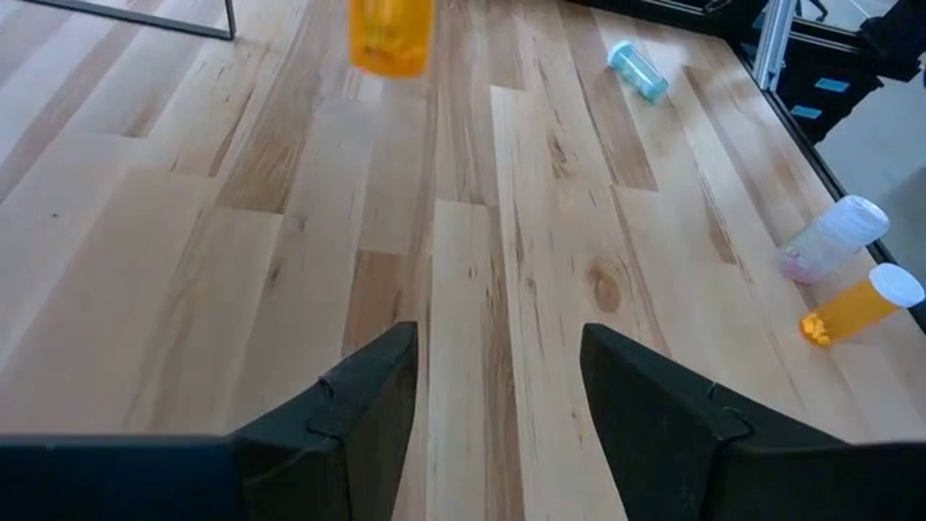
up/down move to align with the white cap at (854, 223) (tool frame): 22 mm down.
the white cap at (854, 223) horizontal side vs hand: Right.
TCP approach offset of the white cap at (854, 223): 194 mm.
